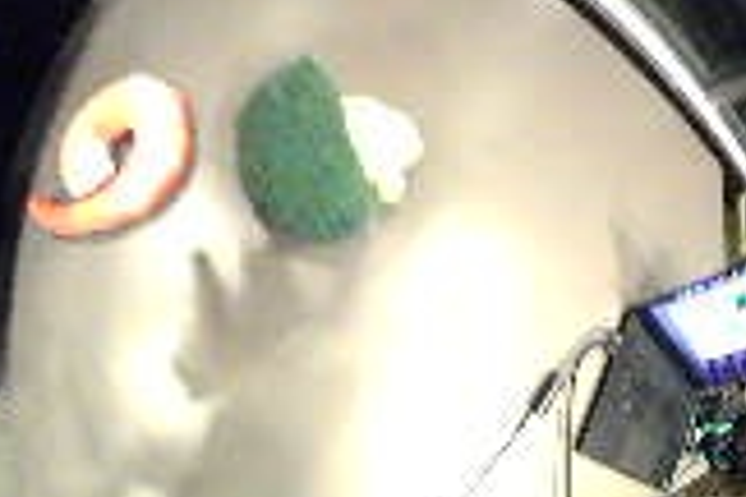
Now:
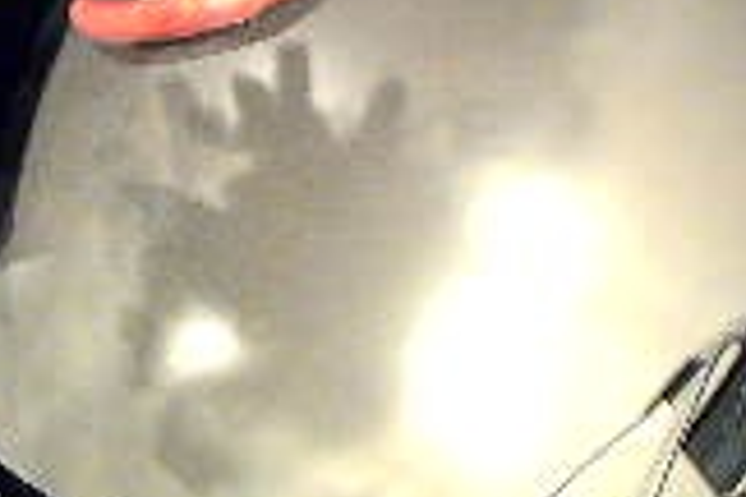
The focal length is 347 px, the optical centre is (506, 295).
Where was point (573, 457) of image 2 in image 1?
[460, 477]
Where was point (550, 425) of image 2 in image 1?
[424, 452]
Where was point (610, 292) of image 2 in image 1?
[440, 337]
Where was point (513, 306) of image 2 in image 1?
[359, 364]
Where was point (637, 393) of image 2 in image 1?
[502, 412]
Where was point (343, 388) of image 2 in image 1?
[250, 445]
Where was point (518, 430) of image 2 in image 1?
[396, 460]
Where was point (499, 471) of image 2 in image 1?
out of view
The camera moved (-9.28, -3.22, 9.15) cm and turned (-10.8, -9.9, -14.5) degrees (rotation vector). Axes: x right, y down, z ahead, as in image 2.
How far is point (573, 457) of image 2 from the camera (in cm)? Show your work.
Same point in image 1: (460, 477)
Lens distortion: too large to triangulate
Depth ≈ 31.4 cm
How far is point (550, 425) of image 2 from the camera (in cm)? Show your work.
Same point in image 1: (424, 452)
Lens distortion: too large to triangulate
Depth ≈ 28.7 cm
